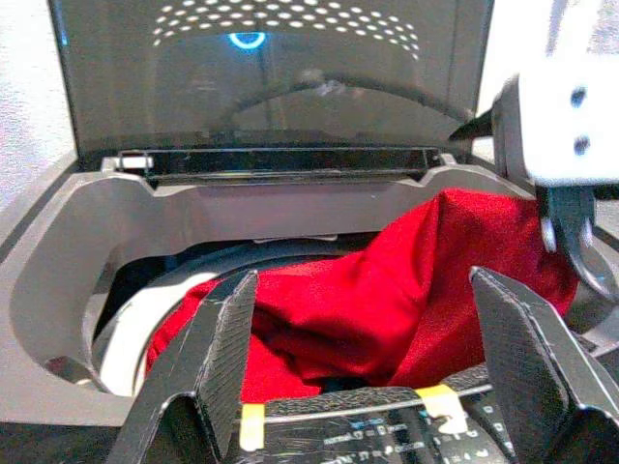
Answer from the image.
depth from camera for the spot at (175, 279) roughly 16.8 inches
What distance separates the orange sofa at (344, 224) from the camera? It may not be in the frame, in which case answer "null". null
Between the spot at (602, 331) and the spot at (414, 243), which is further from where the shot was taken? the spot at (414, 243)
